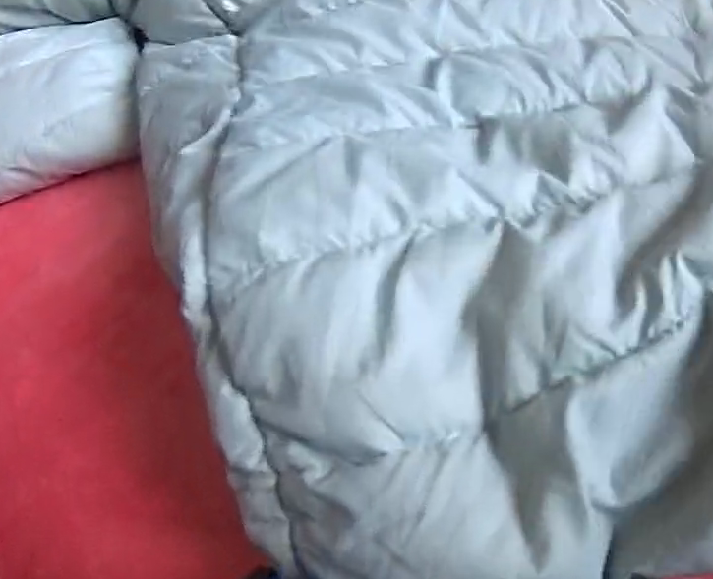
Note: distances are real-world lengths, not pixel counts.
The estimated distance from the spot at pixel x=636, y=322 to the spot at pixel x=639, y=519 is 3.8 cm.
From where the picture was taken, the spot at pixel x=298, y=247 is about 15.8 cm away.
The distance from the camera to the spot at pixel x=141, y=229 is 25.7 cm.
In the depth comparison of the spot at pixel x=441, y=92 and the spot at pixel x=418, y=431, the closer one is the spot at pixel x=418, y=431.
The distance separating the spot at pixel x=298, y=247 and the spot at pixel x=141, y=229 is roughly 12.0 cm.
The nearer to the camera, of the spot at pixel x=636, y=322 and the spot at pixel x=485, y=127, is the spot at pixel x=636, y=322.
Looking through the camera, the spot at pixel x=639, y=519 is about 11.9 cm away.
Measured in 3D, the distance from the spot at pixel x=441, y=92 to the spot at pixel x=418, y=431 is 9.8 cm.
